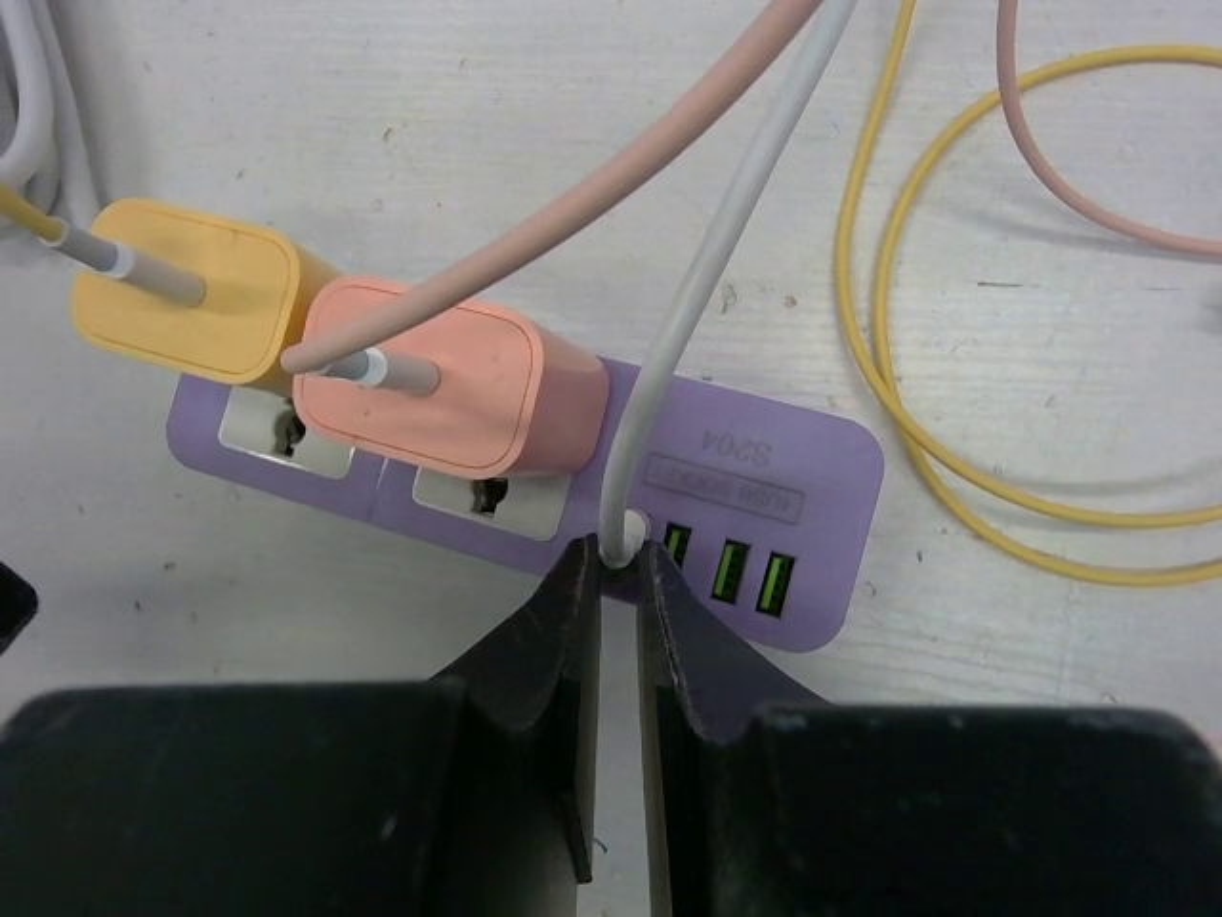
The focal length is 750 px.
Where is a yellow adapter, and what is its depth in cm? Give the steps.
Position in the image: (264, 281)
Endpoints: (179, 369), (224, 219)
Apparent size = sqrt((224 - 179)**2 + (369 - 219)**2) = 157 px
True size ~ 2.6 cm
Depth = focal length * true size / apparent size = 750 * 2.6 / 157 = 12.4 cm
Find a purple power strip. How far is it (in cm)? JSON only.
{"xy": [770, 476], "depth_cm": 15.4}
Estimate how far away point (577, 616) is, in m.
0.103
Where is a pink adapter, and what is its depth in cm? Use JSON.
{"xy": [478, 396], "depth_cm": 11.4}
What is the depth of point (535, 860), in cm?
6.1
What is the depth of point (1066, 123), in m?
0.172
